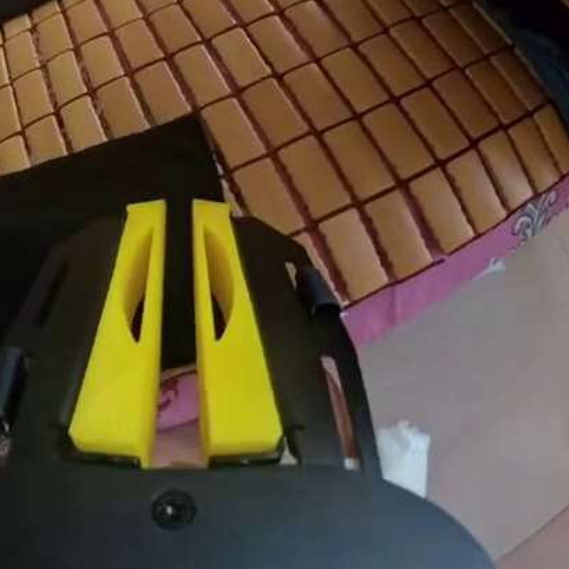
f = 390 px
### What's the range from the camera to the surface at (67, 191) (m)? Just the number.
0.193

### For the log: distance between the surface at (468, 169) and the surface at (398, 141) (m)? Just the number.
0.044

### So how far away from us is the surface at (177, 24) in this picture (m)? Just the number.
0.207

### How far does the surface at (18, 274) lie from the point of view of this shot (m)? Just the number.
0.185

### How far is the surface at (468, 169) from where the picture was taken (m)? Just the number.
0.208

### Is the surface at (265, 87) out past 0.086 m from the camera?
Yes.

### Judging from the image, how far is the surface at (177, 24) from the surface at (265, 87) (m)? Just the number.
0.078

